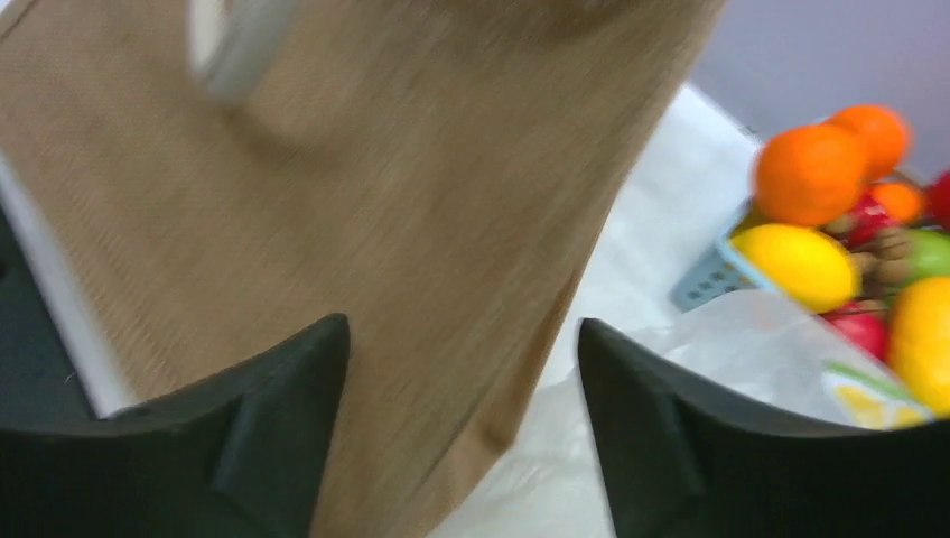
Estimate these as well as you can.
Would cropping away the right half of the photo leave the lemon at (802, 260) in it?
no
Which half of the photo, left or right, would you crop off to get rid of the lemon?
right
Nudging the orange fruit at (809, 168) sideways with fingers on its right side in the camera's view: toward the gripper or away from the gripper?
toward the gripper
